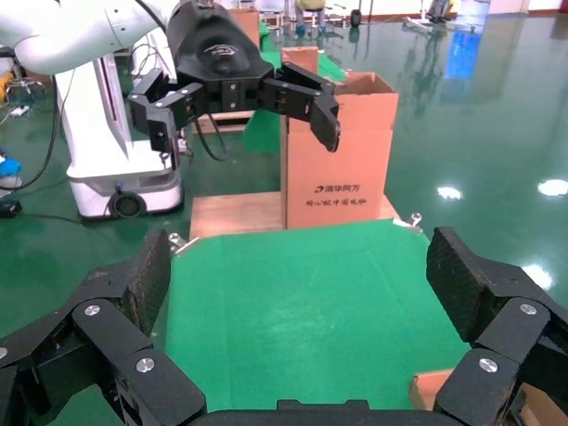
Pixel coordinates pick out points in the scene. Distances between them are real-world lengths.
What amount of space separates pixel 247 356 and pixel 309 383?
4.42 inches

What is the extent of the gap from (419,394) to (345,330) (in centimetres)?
17.0

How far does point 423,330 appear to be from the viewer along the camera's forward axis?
712mm

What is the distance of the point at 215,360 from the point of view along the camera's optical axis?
0.660 meters

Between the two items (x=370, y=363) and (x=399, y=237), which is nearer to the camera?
(x=370, y=363)

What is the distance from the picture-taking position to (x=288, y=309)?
2.474 ft

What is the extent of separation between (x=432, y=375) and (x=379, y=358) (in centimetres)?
9.7

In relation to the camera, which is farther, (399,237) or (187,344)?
(399,237)

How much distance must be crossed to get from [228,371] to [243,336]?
7.4 cm

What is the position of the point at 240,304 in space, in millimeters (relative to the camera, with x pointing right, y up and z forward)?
(-82, -175, 766)

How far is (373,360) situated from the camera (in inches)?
26.03

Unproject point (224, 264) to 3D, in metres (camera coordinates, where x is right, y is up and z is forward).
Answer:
(-0.128, -0.109, 0.861)

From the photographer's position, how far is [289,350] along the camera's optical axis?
681 mm

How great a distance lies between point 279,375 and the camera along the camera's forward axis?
2.102 feet

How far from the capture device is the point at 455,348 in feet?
2.223

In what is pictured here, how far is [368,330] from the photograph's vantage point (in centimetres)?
71.2

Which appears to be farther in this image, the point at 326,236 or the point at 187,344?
the point at 326,236

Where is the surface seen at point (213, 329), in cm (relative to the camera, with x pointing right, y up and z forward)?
(-12.5, -20.8, 71.4)

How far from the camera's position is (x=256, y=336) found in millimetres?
702

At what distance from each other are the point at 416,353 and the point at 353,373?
0.382 feet

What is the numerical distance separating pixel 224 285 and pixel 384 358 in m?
0.333
